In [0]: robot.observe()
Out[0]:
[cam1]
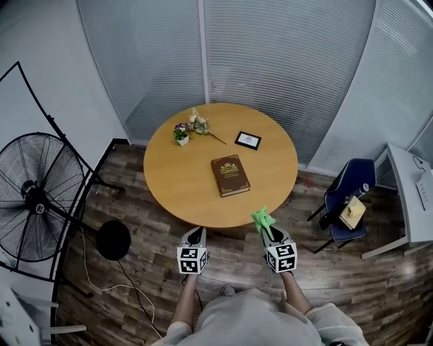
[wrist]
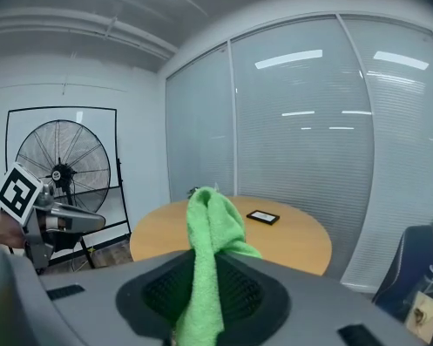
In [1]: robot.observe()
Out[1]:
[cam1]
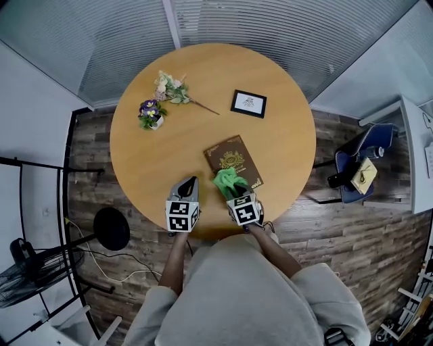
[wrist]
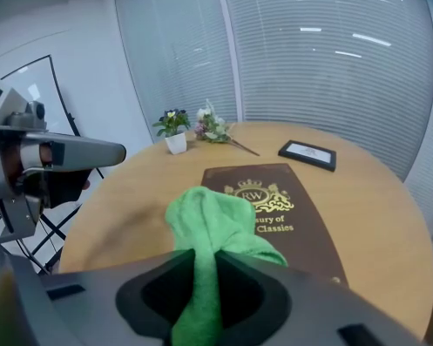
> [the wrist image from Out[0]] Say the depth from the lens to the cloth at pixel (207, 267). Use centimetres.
approximately 8.9 cm
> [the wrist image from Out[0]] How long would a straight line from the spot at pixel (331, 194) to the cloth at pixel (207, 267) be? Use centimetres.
approximately 107.6 cm
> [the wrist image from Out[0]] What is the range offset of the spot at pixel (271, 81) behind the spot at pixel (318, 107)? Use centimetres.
approximately 17.3 cm
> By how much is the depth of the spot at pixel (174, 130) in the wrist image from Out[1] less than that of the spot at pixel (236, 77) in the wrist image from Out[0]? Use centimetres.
72.1 cm
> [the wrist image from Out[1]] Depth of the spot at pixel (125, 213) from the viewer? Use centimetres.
approximately 23.1 cm
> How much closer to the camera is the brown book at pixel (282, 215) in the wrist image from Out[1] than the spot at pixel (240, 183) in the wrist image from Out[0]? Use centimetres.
106.2 cm
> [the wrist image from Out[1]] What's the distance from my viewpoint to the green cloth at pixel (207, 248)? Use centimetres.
approximately 9.6 cm
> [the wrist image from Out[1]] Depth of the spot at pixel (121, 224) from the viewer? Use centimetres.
approximately 20.6 cm
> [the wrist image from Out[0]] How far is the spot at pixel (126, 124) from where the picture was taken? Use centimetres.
approximately 149.3 cm
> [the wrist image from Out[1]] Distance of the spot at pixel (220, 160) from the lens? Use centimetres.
approximately 36.6 cm
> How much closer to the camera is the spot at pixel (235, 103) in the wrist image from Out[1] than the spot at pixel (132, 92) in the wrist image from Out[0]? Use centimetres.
78.5 cm
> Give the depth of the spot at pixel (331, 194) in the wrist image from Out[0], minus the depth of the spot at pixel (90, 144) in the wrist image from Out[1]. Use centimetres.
67.9 cm
